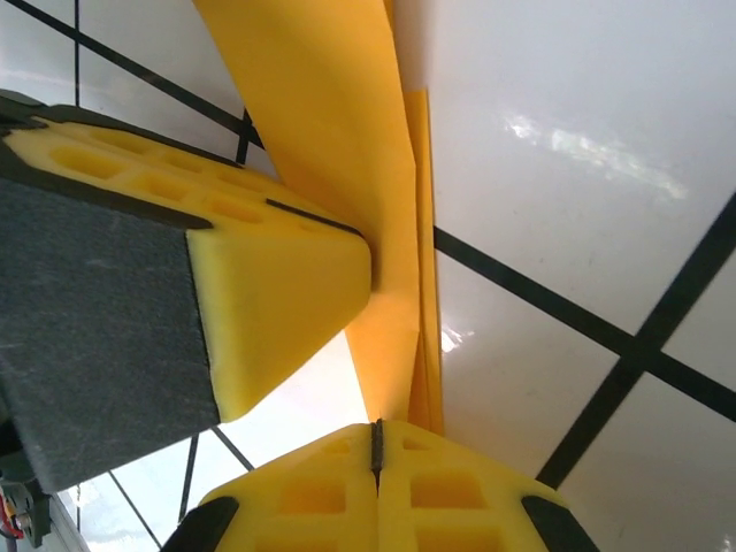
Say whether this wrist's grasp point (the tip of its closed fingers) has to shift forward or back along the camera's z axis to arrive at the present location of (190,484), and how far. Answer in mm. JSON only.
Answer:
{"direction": "forward", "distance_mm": 86}

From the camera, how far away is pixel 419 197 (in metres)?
0.088

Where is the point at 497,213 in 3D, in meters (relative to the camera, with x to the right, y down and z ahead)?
(0.023, -0.012, 0.080)

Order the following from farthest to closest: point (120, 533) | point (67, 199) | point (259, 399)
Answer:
point (120, 533), point (259, 399), point (67, 199)

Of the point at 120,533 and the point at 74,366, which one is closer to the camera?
the point at 74,366

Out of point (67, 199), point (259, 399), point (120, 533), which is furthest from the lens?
point (120, 533)

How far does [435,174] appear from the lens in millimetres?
85

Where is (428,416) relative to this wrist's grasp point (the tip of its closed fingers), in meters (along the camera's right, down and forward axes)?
(0.011, -0.005, 0.004)

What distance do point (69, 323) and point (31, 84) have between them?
190 millimetres

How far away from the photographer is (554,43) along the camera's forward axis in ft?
0.225

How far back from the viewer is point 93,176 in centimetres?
7.5

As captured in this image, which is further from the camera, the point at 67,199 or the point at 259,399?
the point at 259,399

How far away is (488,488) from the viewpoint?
0.065 m

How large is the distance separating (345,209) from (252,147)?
0.036 meters

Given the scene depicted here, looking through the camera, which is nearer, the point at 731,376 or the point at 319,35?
the point at 731,376

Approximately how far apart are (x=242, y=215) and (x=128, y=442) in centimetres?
4.3

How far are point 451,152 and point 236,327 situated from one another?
4.9cm

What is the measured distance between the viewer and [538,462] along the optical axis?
85 millimetres

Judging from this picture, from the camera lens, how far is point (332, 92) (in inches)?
3.60

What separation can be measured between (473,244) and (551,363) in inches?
0.99

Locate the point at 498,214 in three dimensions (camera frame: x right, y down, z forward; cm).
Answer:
(2.3, -1.2, 8.0)

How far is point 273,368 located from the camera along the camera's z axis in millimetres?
79

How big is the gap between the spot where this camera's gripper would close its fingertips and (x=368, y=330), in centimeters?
2.5

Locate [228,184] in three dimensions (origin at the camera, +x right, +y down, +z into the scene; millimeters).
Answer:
(-28, -20, 92)

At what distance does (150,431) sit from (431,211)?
0.063m

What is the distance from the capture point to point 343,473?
0.070 m

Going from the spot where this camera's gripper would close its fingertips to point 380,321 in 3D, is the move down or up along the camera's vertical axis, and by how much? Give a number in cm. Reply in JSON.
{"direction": "up", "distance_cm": 2.6}
